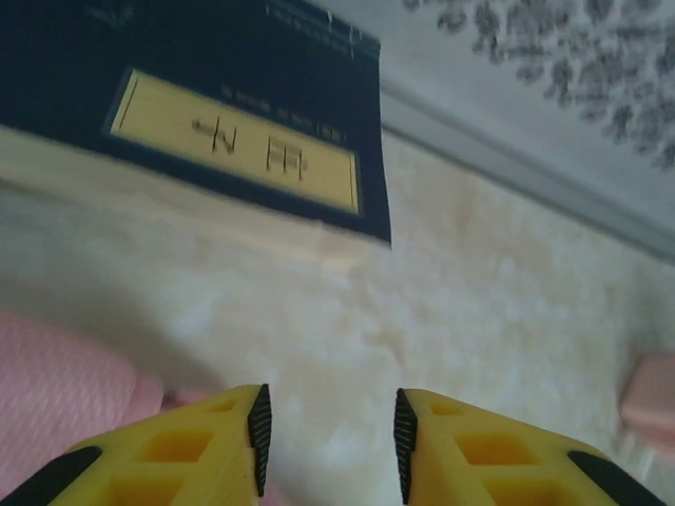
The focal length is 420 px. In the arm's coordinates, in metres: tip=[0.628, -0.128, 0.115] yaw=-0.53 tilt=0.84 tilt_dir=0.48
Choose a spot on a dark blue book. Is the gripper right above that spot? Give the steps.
Dark blue book: pixel (211, 95)
Where the gripper would land: (218, 381)
Error right in the picture ≈ -0.020 m
Error up in the picture ≈ 0.107 m
Picture right, in the arm's axes = (cos(yaw), sin(yaw)) = (cos(-0.53), sin(-0.53)) = (0.863, -0.506)
Picture up, in the arm's axes = (-sin(yaw), cos(yaw)) = (0.506, 0.863)
Move = error right × picture right + error up × picture up = -0.020 × (0.863, -0.506) + 0.107 × (0.506, 0.863) = (0.037, 0.102) m
Goal = tip + move = (0.628, -0.128) + (0.037, 0.102) = (0.665, -0.026) m
Length of the move = √(0.037² + 0.102²) = 0.109 m
Lined up (within 0.02 m)? 0.109 ≥ 0.02, so no
